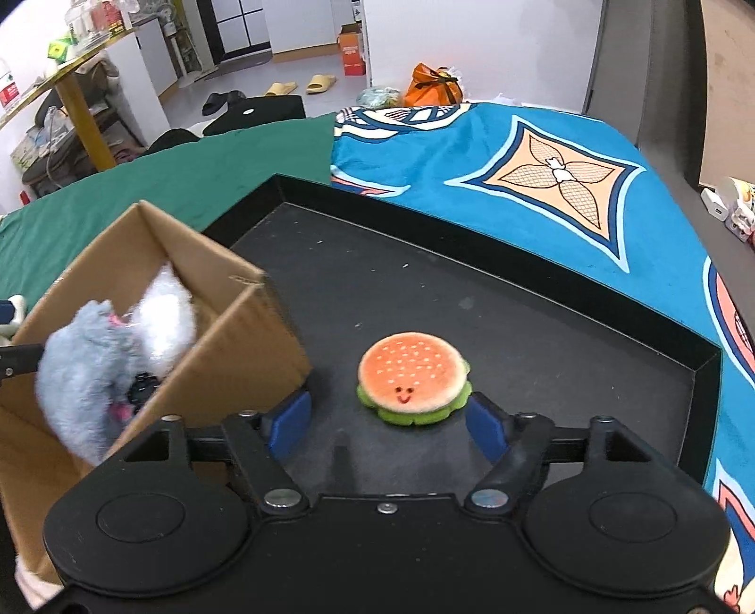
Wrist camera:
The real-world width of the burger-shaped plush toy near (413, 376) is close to 5.9 cm.
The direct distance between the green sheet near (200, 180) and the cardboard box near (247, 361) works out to 35.0 cm.
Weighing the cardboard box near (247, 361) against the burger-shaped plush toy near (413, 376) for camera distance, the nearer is the cardboard box.
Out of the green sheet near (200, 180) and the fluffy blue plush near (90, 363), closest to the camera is the fluffy blue plush.
